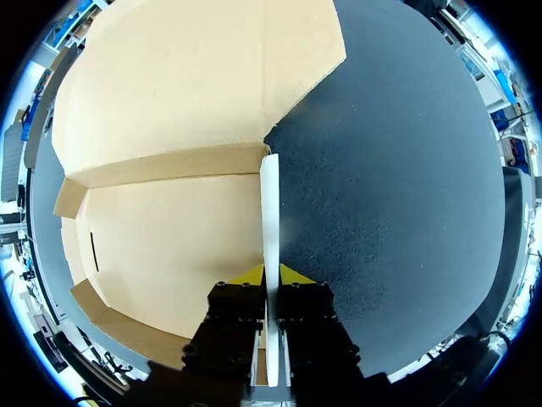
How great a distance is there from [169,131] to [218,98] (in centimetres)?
3.9

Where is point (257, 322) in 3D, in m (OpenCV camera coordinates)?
(-0.006, 0.048, 0.060)

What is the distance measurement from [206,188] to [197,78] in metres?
0.08

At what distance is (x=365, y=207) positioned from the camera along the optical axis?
0.11m

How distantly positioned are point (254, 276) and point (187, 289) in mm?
64

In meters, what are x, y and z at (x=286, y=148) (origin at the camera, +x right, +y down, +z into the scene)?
(0.009, -0.035, 0.109)

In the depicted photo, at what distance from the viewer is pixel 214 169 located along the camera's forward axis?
10.4 centimetres

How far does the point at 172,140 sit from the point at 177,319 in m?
0.14

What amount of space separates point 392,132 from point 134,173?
200 mm

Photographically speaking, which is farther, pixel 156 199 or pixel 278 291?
pixel 156 199

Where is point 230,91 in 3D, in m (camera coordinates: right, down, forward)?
(-0.027, -0.073, 0.098)

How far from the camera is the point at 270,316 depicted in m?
0.08

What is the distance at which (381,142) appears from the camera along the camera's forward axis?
0.11 meters

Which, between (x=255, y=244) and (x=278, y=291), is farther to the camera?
(x=255, y=244)

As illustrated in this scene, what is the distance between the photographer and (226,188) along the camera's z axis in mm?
106

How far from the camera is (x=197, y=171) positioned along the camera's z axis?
0.10 meters

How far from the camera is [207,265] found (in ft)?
0.36

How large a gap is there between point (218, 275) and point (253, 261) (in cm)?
2.7

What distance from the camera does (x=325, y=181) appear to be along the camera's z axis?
4.26 inches

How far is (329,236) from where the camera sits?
0.11m

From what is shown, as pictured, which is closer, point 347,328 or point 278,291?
point 278,291
